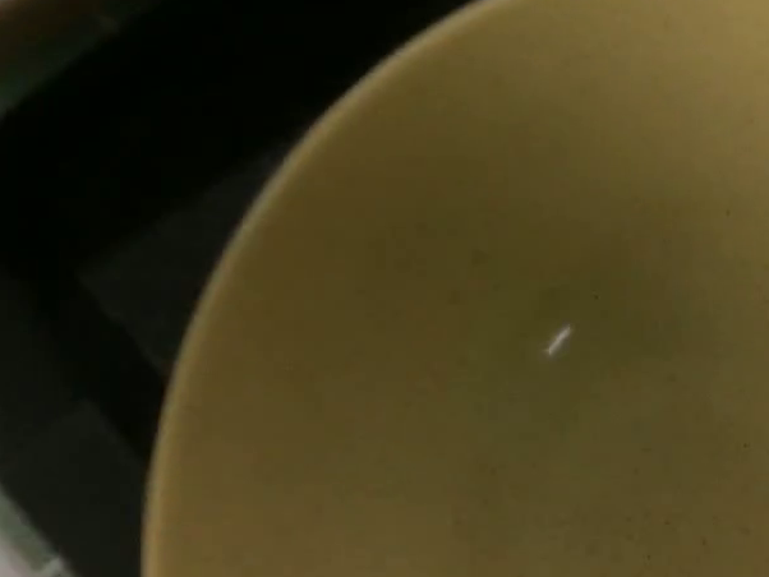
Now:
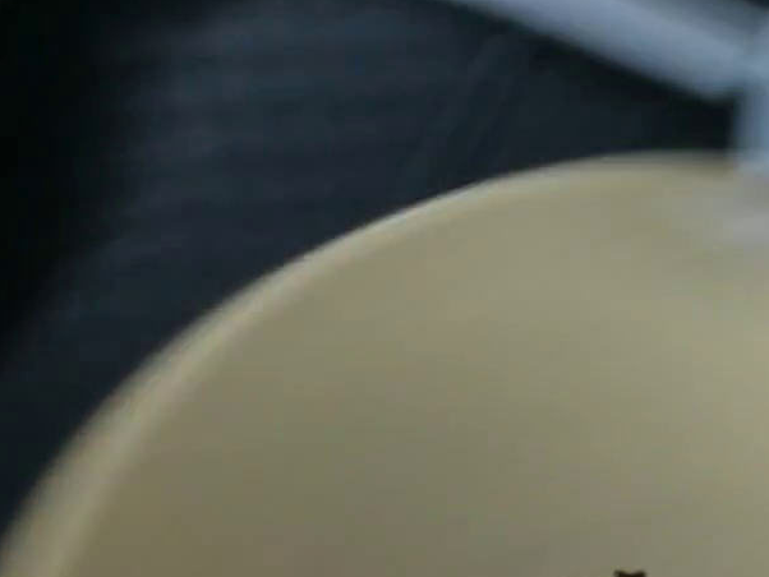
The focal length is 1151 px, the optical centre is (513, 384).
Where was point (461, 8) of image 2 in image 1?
out of view
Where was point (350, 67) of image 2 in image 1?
out of view
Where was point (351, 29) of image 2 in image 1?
out of view
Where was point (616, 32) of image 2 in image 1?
out of view
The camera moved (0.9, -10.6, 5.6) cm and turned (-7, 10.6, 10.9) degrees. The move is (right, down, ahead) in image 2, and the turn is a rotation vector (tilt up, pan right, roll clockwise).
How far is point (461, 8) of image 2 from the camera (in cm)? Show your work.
Same point in image 1: out of view, so can't triangulate
Depth ≈ 24.7 cm
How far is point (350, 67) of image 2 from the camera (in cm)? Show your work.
Same point in image 1: out of view, so can't triangulate
Depth ≈ 23.9 cm
